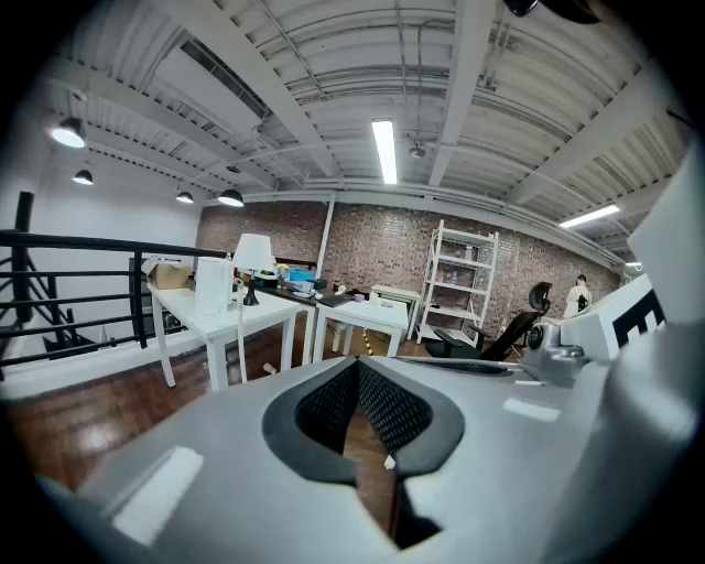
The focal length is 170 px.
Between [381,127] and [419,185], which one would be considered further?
[419,185]

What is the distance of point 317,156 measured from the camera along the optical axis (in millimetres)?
2306

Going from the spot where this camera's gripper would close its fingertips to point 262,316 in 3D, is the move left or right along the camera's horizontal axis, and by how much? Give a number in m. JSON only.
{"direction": "left", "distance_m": 0.420}

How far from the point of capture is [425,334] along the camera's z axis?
2.522 metres

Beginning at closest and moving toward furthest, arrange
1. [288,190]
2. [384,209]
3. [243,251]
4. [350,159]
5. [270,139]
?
[243,251] < [270,139] < [350,159] < [384,209] < [288,190]

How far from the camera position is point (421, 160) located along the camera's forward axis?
2315 mm

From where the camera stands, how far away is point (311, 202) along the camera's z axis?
11.949ft

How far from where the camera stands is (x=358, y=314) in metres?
1.035

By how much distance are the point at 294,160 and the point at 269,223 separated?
175.4 centimetres

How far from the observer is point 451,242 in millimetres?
2879

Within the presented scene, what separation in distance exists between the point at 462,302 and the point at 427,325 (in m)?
0.821

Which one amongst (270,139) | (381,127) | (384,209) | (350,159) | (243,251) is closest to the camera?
(243,251)

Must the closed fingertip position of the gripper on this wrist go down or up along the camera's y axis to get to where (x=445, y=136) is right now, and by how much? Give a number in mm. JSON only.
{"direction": "up", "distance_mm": 1636}

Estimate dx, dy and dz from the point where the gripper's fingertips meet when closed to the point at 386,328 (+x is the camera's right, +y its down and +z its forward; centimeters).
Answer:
(19.2, 25.6, 86.6)

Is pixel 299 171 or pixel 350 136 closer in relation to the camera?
pixel 350 136

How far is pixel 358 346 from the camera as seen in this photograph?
6.752ft

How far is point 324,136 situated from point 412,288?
3.117 meters

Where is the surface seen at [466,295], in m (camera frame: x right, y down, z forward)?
(2.199, 0.345, 2.856)

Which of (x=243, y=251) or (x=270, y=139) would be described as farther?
(x=270, y=139)

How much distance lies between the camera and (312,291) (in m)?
1.461

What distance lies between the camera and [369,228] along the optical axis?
10.965 ft

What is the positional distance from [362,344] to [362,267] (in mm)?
1672

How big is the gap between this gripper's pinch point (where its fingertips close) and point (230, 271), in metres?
0.660

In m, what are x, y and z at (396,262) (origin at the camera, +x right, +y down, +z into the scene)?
(0.851, -0.307, 3.237)

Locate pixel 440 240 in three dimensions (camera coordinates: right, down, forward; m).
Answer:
(1.357, -0.586, 2.394)

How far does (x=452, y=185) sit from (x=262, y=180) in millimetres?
4232

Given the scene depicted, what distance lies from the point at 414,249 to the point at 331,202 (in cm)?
203.6
